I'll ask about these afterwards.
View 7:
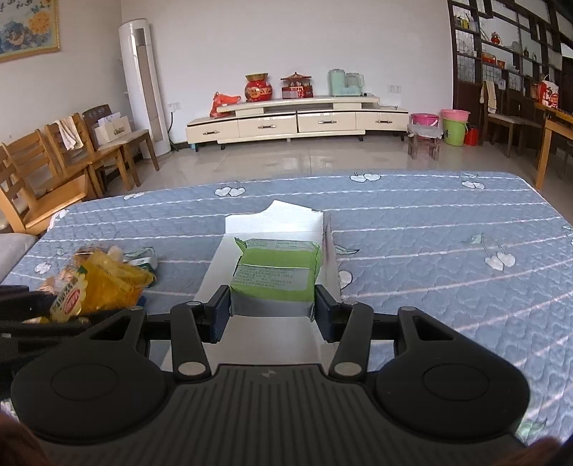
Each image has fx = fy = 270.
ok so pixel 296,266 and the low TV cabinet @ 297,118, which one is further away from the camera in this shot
the low TV cabinet @ 297,118
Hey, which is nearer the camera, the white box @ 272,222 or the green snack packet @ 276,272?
the green snack packet
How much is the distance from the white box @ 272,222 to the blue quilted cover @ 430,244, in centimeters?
~23.3 centimetres
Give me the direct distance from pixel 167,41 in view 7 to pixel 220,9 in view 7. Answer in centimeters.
~63.4 centimetres
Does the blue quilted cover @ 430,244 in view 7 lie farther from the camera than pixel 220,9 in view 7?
no
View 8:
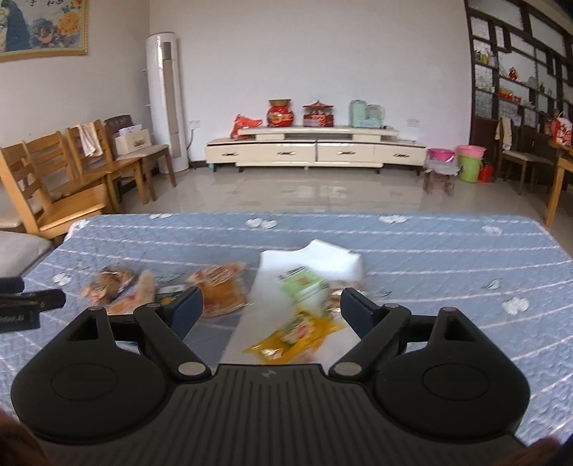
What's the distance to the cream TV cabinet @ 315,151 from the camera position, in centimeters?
~236.0 centimetres
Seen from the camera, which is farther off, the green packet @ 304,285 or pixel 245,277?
pixel 245,277
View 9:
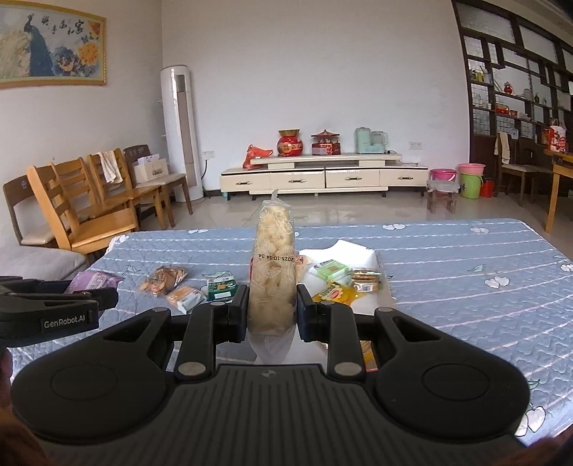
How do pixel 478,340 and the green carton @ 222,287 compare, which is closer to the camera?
pixel 478,340
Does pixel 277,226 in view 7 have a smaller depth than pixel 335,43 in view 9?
yes
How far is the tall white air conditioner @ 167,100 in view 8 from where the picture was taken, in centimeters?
~227.6 centimetres
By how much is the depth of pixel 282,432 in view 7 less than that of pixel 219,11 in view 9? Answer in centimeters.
217.9 centimetres
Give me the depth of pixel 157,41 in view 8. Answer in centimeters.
~196.2 centimetres
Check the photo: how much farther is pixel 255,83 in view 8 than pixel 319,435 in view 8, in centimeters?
~230.3 centimetres
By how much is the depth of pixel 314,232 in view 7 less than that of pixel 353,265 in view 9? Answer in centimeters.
12.4 centimetres
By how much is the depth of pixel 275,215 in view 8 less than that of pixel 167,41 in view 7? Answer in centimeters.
147.2 centimetres
